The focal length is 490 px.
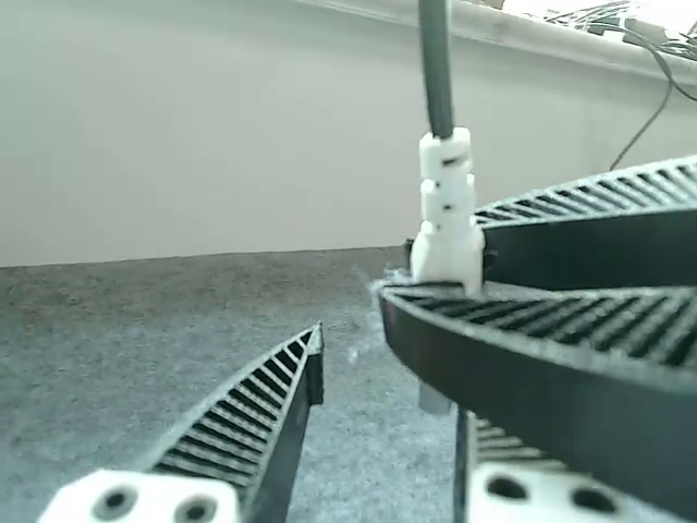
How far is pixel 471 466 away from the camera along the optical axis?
7.0 centimetres

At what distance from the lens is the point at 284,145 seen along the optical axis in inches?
18.30

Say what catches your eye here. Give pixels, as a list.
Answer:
- plug [445, 218]

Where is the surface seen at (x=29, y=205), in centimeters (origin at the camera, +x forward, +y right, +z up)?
(39.9, -25.8, 4.7)

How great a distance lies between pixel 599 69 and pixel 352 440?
0.505 meters

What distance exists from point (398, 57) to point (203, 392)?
1.130 ft

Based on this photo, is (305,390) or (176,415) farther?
(176,415)

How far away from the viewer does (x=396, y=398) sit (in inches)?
14.06

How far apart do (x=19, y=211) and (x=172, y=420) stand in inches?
9.08

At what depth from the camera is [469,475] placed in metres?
0.069

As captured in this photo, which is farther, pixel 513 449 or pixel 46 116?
pixel 46 116

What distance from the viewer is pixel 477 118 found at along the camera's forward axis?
0.533 m

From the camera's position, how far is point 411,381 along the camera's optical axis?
37.9 centimetres

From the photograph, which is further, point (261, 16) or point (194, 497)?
point (261, 16)

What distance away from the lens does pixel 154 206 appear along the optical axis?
441mm

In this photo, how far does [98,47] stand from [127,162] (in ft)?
0.294

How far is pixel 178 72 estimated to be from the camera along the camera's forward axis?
401mm

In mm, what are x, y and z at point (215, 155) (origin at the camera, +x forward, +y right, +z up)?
(443, -120, 98)
